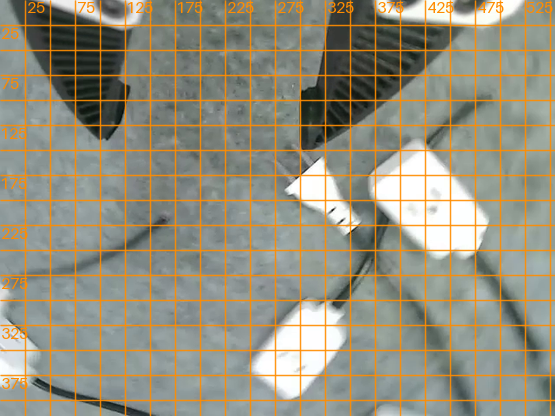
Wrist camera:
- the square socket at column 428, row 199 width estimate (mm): 33
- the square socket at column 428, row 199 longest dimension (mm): 61
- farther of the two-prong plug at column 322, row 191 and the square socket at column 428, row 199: two-prong plug
